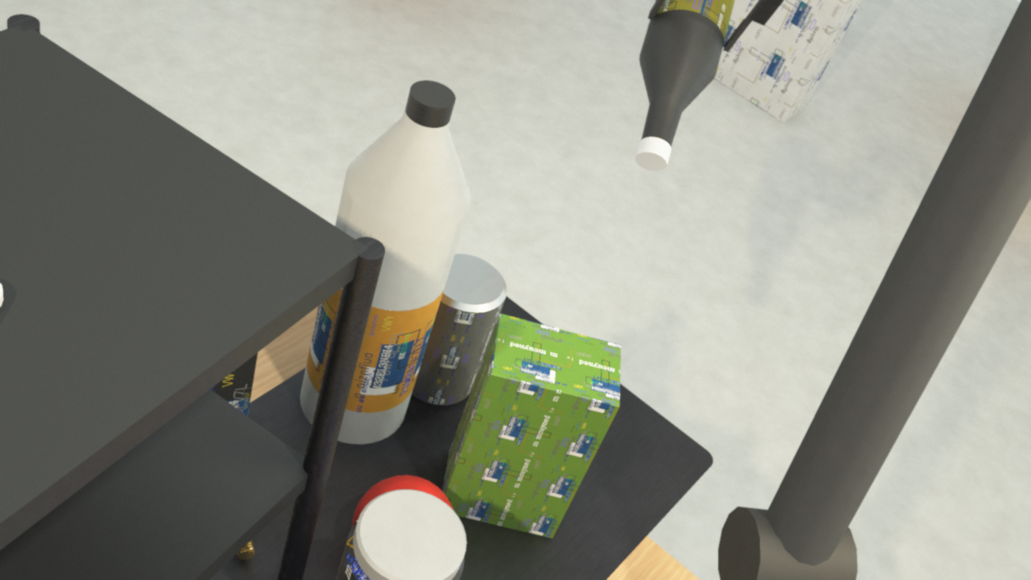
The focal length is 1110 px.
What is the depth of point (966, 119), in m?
0.579
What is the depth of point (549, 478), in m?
0.821
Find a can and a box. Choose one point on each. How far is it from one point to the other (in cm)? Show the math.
Can: pixel (460, 331), depth ≈ 87.2 cm
Box: pixel (532, 425), depth ≈ 78.3 cm
Gap across the image ≈ 8.4 cm
Depth gap = 87.2 − 78.3 = 8.9 cm
Straight-line distance = √(gap across the image² + depth gap²) = √(8.4² + 8.9²) = 12.2 cm
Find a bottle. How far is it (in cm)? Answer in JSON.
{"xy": [420, 243], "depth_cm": 74.3}
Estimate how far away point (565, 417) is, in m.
0.775
